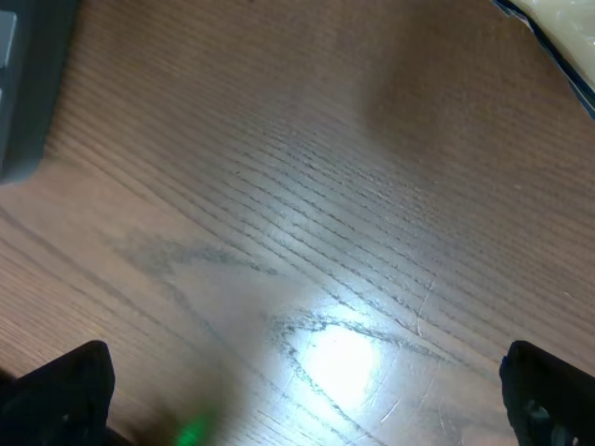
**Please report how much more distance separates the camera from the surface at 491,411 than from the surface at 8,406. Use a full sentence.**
The extra depth of the surface at 491,411 over the surface at 8,406 is 0.152 m.

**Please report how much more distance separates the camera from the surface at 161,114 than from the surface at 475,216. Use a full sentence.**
The extra depth of the surface at 161,114 over the surface at 475,216 is 0.029 m.

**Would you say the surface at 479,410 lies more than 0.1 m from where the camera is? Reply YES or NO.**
YES

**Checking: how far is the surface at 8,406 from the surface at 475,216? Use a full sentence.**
distance from the surface at 8,406 to the surface at 475,216 is roughly 0.188 m

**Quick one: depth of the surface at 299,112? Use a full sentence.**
The surface at 299,112 has a depth from the camera of 0.202 m.

